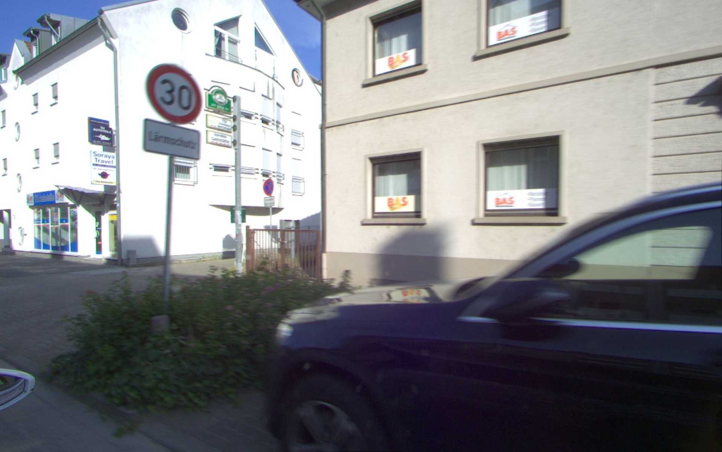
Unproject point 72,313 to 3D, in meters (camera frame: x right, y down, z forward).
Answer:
(-5.26, 1.40, 6.71)

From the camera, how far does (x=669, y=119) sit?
574 cm

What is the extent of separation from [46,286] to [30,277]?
2.80 meters

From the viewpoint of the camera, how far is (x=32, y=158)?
64.4 feet

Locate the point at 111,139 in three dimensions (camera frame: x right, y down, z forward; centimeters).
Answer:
(-967, -345, 1429)

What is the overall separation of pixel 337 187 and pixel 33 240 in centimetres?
2007

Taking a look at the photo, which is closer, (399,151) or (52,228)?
(399,151)

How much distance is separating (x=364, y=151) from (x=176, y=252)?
11.5 metres

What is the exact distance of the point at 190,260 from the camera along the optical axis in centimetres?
1641

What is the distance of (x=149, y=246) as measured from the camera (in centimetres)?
1537

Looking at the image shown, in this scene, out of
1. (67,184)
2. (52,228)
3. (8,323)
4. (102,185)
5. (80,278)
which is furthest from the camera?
(52,228)

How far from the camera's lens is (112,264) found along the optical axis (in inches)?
578

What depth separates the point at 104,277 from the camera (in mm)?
11436

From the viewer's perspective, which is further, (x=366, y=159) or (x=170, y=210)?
(x=170, y=210)

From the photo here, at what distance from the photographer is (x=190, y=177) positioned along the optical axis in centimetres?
1683

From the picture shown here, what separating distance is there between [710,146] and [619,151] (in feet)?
3.68

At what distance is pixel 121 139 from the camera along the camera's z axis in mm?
14467

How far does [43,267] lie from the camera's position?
45.5 feet

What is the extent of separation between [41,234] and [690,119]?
84.6ft

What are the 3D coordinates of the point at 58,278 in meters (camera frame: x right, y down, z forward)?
(-9.16, 1.33, 11.14)

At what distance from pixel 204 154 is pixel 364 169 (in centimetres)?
489

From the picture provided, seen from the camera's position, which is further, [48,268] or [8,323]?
[48,268]

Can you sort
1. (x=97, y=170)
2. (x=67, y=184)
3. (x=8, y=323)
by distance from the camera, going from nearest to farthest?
1. (x=8, y=323)
2. (x=97, y=170)
3. (x=67, y=184)
